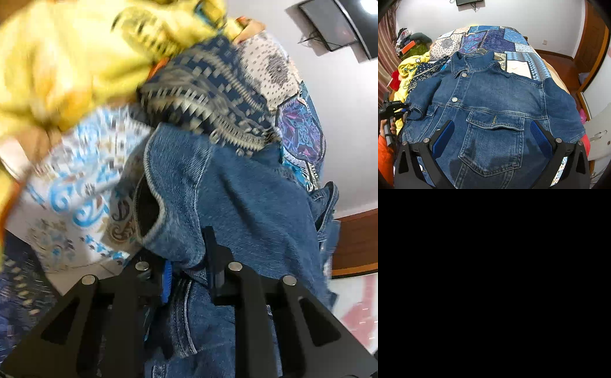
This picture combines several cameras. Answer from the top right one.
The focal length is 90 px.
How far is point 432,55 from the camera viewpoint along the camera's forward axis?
49.3 centimetres

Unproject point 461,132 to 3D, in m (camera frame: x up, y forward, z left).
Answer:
(-0.079, 0.175, 0.064)

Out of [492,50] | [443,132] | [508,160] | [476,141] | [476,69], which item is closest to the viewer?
[443,132]

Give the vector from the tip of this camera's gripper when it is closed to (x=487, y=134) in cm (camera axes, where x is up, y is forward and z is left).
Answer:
(-4.2, 4.3, 0.9)

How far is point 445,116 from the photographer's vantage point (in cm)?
20.3

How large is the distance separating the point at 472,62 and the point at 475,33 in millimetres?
396

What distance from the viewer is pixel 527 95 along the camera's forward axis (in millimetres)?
238

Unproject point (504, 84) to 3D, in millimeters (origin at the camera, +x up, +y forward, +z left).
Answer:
(37, 279, -41)

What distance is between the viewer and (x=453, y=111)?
21.4 centimetres

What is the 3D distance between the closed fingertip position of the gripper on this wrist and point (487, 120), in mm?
69

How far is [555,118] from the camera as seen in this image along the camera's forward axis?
17.8 centimetres

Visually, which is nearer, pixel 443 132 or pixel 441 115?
pixel 443 132

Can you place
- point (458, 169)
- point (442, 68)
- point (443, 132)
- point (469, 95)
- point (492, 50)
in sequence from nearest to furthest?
point (443, 132) < point (458, 169) < point (469, 95) < point (442, 68) < point (492, 50)

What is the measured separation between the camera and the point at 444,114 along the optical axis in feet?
0.680

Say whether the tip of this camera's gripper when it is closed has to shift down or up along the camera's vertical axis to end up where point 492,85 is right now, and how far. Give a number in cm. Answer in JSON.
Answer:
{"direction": "up", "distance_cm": 6.8}

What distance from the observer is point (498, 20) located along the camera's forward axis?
1019mm

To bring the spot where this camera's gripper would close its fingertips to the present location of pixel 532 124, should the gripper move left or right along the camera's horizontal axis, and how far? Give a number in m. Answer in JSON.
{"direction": "right", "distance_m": 0.053}

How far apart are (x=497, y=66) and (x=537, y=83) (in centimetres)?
14.7

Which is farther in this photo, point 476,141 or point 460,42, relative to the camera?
point 460,42

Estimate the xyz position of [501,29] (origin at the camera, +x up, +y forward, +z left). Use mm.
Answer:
(510, 548, -76)

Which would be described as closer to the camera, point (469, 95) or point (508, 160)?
point (508, 160)

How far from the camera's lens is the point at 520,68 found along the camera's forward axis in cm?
32.8

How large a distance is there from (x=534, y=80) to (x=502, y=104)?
0.470ft

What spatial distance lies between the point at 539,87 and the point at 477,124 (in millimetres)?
202

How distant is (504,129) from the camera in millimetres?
180

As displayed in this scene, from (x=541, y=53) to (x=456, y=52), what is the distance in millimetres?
1710

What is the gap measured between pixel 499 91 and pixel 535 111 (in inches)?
4.56
